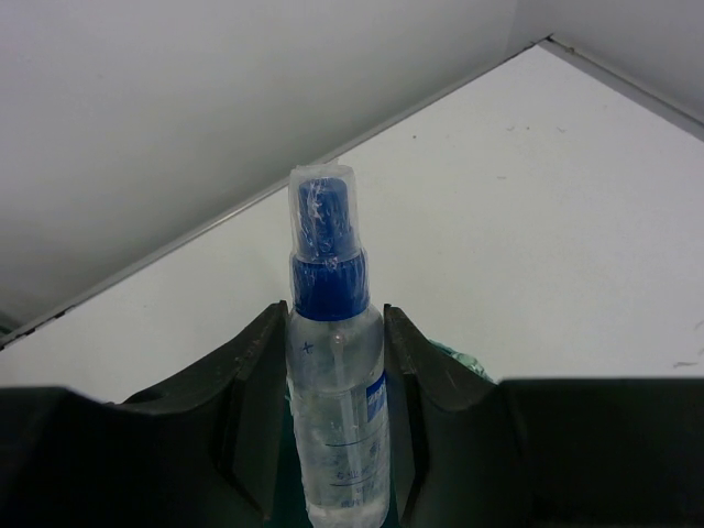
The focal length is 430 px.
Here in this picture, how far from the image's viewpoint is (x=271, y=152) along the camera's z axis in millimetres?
547

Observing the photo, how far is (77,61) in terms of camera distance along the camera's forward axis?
362 millimetres

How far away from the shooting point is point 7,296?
1.539 feet

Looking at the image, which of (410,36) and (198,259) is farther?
(410,36)

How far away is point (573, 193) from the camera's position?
1.428 feet

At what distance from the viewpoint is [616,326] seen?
357mm

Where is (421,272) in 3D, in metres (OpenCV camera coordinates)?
(0.060, 0.007, 0.399)

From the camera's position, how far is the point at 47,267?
0.474m

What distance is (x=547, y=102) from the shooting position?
1.671 feet

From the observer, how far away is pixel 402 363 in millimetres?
95

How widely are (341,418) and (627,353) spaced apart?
11.87 inches

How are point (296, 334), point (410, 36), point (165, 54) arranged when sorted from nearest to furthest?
point (296, 334)
point (165, 54)
point (410, 36)

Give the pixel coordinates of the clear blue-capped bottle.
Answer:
[327,260]

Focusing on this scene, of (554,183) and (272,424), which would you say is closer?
(272,424)

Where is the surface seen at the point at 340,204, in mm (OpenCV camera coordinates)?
(-5, -17, 123)

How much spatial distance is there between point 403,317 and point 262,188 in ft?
1.580

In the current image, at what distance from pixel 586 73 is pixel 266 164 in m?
0.427
